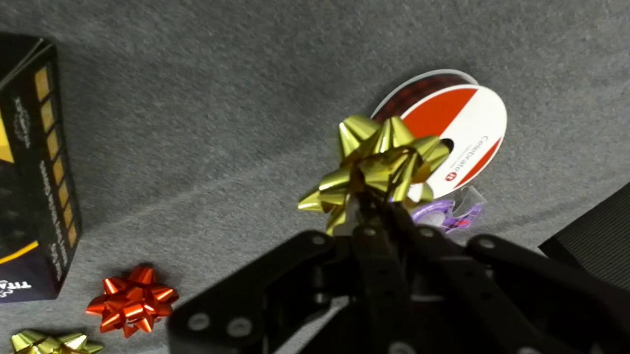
Operator: is the black box seen at <54, 171> nearer to camera compared to the purple tape dispenser seen at <445, 219>
Robot: Yes.
Operator: Give me the depth of the red-and-white spool seen at <480, 132>. Answer in cm.
Robot: The red-and-white spool seen at <480, 132> has a depth from the camera of 26.0 centimetres.
Operator: Is the spot at <556, 136> or is the grey cloth seen at <221, 98> the farther one from the camera?
Robot: Ranking the spot at <556, 136> and the grey cloth seen at <221, 98> by depth, the farther comes out as the spot at <556, 136>.
Operator: Can you tell if the gold ribbon bow seen at <379, 171> is closer to the camera than the red bow seen at <133, 302>?
Robot: Yes.
Operator: Which object, the spot at <275, 44> or the spot at <397, 182>, has more distance to the camera?
Robot: As for the spot at <275, 44> and the spot at <397, 182>, the farther away is the spot at <275, 44>.
Operator: How distant is the purple tape dispenser seen at <445, 219> from the black box seen at <54, 171>, in cm?
Robot: As the crow flies, the black box seen at <54, 171> to the purple tape dispenser seen at <445, 219> is 29.6 centimetres.
Operator: depth of the spot at <370, 73>
Answer in cm.
Robot: The depth of the spot at <370, 73> is 23.9 centimetres.
